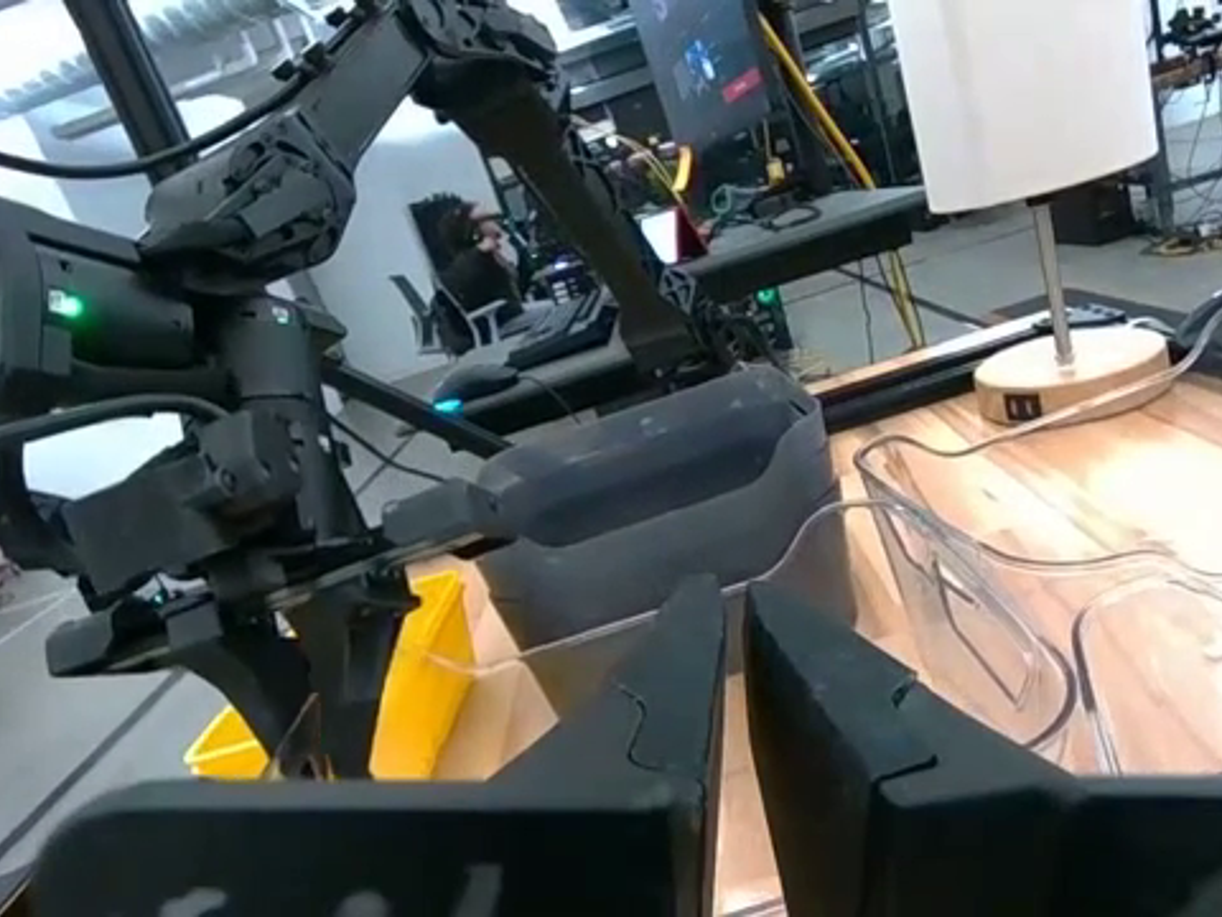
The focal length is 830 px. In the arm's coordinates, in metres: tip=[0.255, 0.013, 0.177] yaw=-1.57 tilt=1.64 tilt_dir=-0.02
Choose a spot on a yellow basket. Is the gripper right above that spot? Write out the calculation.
Yellow basket: pixel (426, 686)
Where the gripper would land: below the image
Gap right in the image ~ -0.192 m
Gap up in the image ~ 0.302 m
Image right, in the arm's axes = (cos(yaw), sin(yaw)) = (cos(-1.57), sin(-1.57)) = (0.001, -1.000)
Image up, in the arm's axes = (-sin(yaw), cos(yaw)) = (1.000, 0.001)
Move = gap right * image right + gap up * image up = -0.192 * (0.001, -1.000) + 0.302 * (1.000, 0.001) = (0.302, 0.192) m
Goal = tip + move = (0.255, 0.013) + (0.302, 0.192) = (0.557, 0.205) m
Distance to move = sqrt(0.302**2 + 0.192**2) = 0.358 m
Lined up (within 0.02 m)? 0.358 >= 0.02, so no
